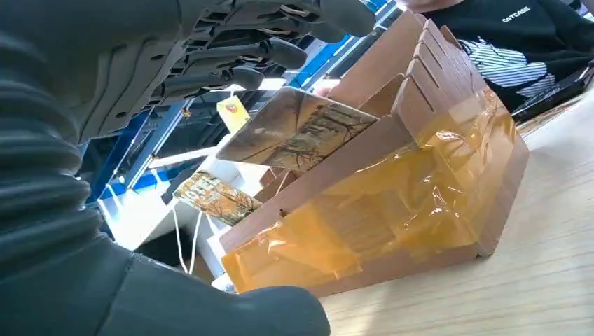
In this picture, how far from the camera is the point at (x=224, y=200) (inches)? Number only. 8.3
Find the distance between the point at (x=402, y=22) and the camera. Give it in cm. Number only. 21.4
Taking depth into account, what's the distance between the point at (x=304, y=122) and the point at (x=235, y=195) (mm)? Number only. 103
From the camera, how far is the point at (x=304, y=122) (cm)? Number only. 12.4
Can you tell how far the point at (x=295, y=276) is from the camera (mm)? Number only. 198
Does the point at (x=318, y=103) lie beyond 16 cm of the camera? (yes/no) No.
